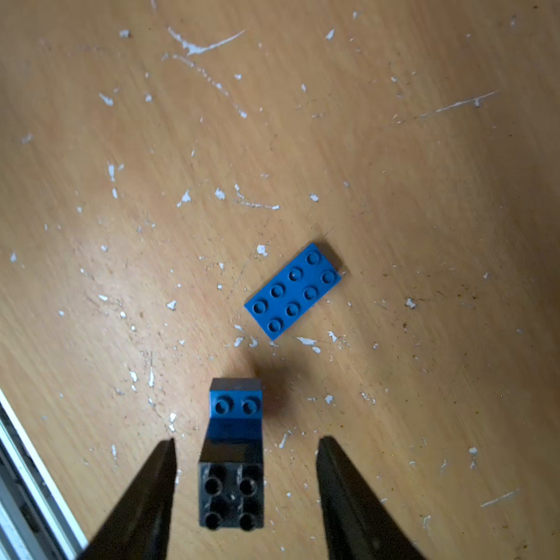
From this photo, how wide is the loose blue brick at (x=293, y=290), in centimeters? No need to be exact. Approximately 3 centimeters
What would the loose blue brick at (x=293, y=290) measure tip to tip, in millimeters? Approximately 63 millimeters
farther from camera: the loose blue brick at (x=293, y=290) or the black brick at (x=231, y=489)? The loose blue brick
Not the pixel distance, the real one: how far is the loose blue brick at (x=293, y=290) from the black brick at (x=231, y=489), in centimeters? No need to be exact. Approximately 12 centimeters
